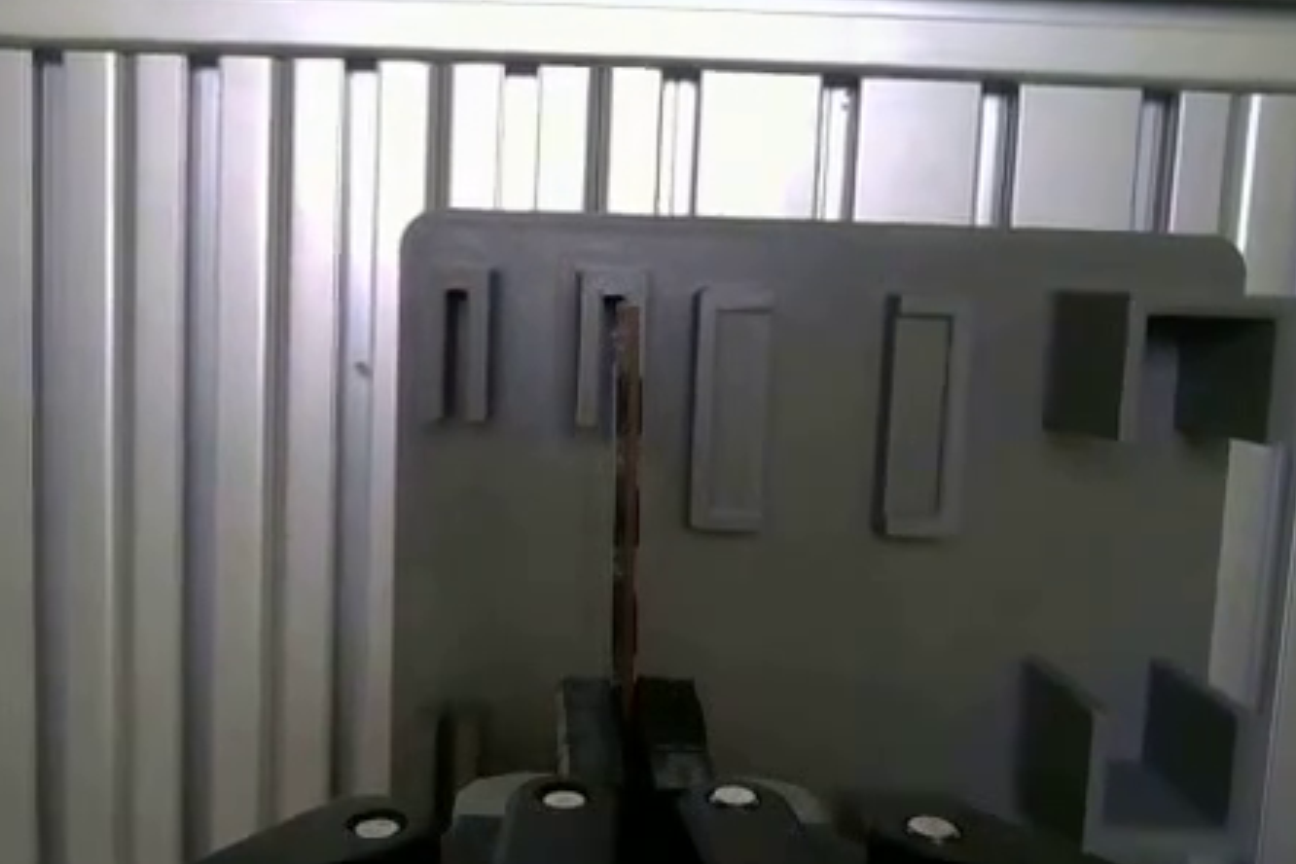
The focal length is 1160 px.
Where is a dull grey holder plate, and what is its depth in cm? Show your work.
Location: (941, 445)
Endpoints: (397, 509), (1217, 546)
Apparent size = sqrt((1217 - 397)^2 + (546 - 509)^2) = 821 px
Physical size ≈ 20.5 cm
Distance from the camera = focal length * physical size / apparent size = 1160 * 20.5 / 821 = 29.0 cm
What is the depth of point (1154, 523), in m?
0.28
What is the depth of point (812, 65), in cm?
28.3
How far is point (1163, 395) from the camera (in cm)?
28.2
